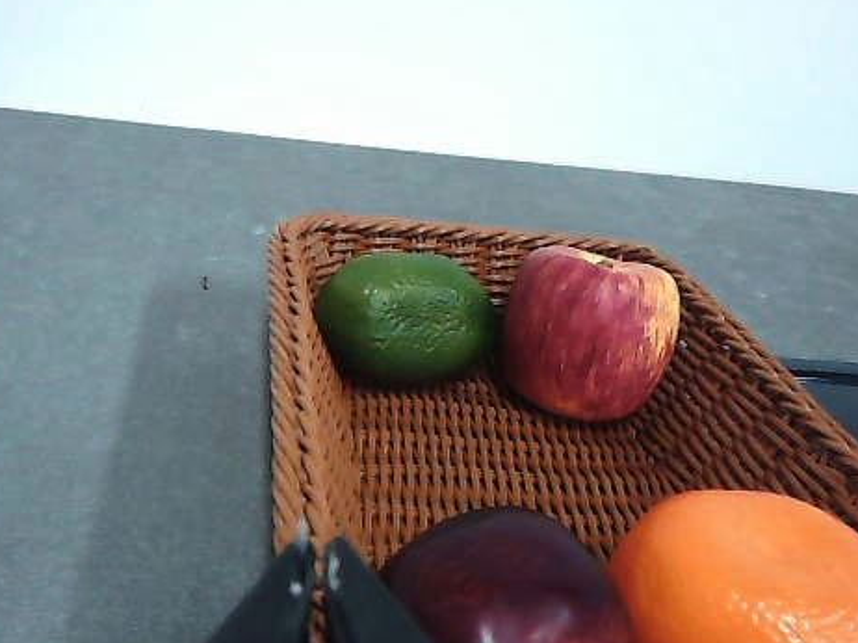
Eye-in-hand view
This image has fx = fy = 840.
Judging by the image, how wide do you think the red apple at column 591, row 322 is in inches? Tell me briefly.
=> Around 2.6 inches, I'd say.
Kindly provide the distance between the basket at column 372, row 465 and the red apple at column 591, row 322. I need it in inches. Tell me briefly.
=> My estimate is 4.1 inches.
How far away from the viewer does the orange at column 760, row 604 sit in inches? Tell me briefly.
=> About 8.2 inches from the camera.
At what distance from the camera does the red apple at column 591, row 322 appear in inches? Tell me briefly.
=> I'd say 13.1 inches.
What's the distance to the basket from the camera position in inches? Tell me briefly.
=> Depth: 12.8 inches.
